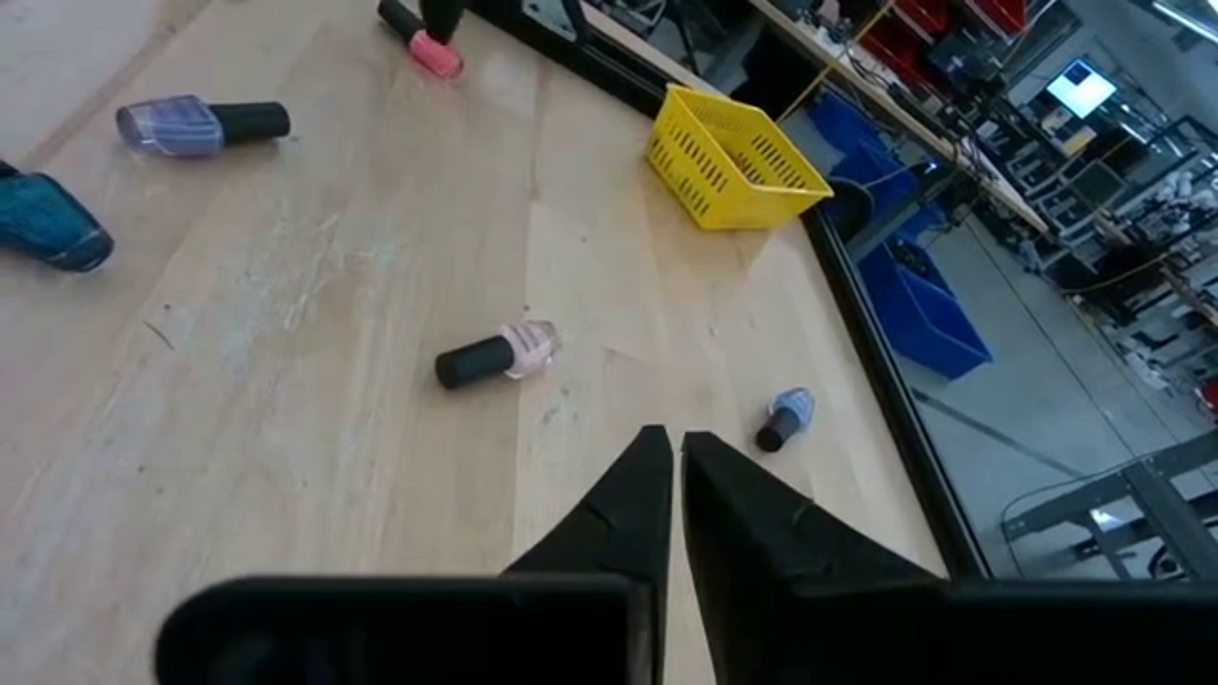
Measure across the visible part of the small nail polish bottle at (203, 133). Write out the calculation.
Physical span ≈ 2.2 cm
Opposite edges: (203, 101), (203, 156)
Span in pixels = 156 - 101 = 55 px
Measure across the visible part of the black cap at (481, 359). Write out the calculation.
Physical span ≈ 3.3 cm
Opposite edges: (436, 374), (510, 350)
Span in pixels = √((510 - 436)² + (374 - 350)²) = 78 px
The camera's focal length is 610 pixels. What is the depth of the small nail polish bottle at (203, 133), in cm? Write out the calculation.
Distance from the camera = focal length · physical span / span in pixels = 610 · 2.2 / 55 = 24.4 cm
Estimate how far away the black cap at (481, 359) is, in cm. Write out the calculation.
Distance from the camera = focal length · physical span / span in pixels = 610 · 3.3 / 78 = 25.8 cm
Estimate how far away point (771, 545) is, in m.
0.063
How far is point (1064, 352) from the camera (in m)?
4.490
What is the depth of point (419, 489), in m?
0.219
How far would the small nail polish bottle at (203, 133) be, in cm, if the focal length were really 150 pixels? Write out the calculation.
Distance from the camera = focal length · physical span / span in pixels = 150 · 2.2 / 55 = 6.0 cm
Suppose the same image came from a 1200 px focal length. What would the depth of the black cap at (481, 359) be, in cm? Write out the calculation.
Distance from the camera = focal length · physical span / span in pixels = 1200 · 3.3 / 78 = 50.8 cm
